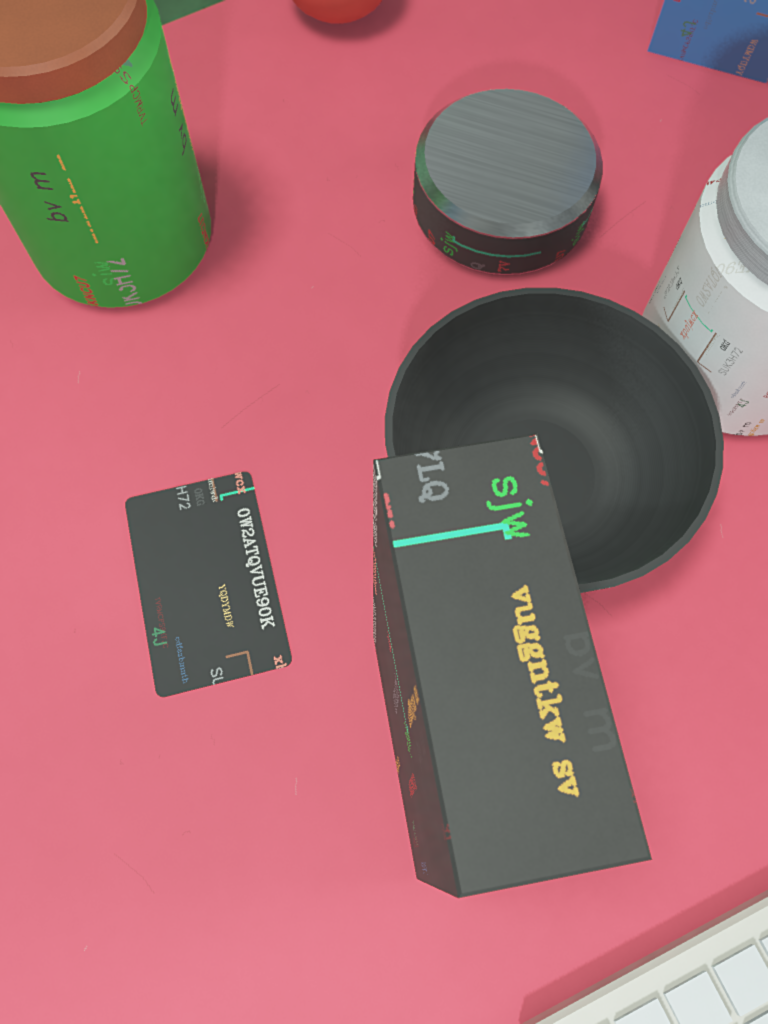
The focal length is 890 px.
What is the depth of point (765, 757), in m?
0.34
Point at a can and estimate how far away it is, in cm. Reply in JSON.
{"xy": [505, 181], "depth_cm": 39.3}
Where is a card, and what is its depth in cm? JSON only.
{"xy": [206, 584], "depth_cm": 36.0}
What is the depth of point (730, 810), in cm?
33.1
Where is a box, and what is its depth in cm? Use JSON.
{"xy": [493, 675], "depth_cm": 17.8}
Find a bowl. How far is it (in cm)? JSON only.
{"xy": [585, 413], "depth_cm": 38.4}
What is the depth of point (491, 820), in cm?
16.8
